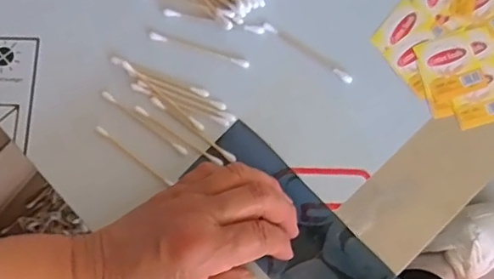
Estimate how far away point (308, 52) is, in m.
0.369
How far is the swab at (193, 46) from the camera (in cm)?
36.8
